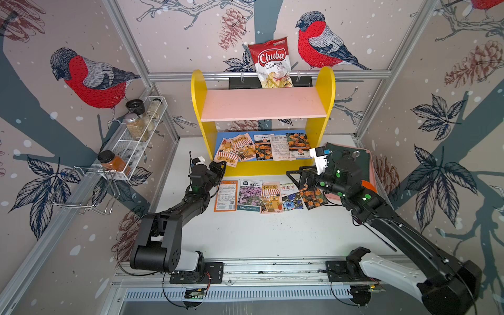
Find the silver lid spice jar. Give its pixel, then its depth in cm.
(136, 127), 72.5 cm
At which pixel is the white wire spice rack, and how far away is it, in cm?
(131, 140), 78.5 cm
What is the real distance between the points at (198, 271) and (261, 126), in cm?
84.9
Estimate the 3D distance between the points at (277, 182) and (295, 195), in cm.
11.9
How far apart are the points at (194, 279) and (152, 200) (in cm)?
50.4
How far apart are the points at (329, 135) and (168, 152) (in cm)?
105.0
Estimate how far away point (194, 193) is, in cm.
70.9
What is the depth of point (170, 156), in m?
1.209
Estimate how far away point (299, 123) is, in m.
1.225
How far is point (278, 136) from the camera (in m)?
1.022
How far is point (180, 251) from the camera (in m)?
0.484
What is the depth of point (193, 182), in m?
0.690
